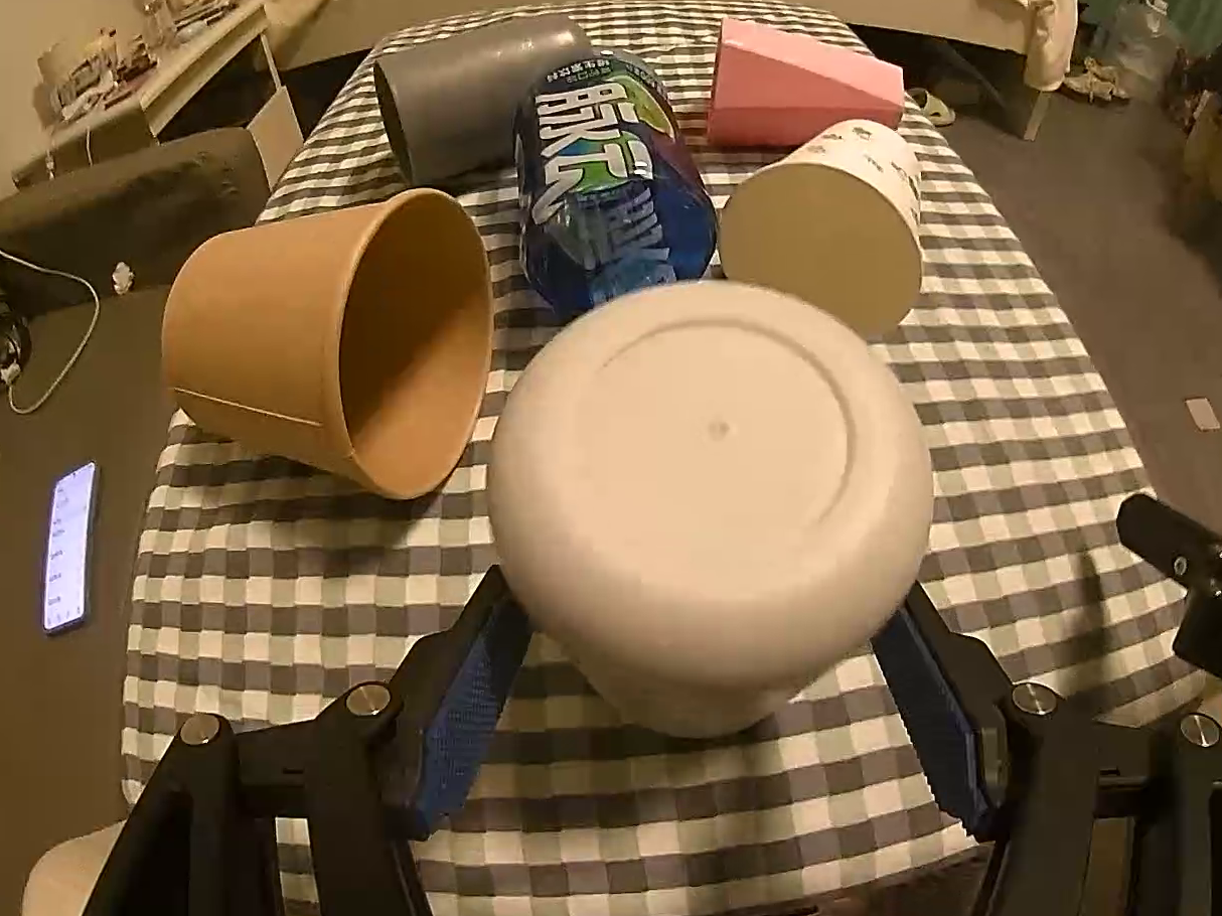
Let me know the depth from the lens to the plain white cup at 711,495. 81 mm.
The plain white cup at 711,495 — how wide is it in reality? 66 mm.
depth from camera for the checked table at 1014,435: 210 mm.
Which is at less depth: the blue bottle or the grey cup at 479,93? The blue bottle.
